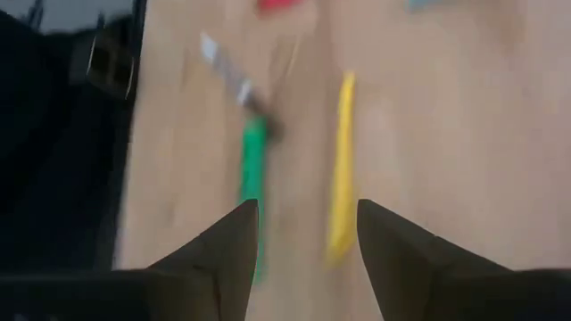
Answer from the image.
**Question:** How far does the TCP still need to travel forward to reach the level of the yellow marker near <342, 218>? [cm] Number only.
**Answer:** 7.8

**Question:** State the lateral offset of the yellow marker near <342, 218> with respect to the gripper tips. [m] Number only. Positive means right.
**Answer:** 0.030

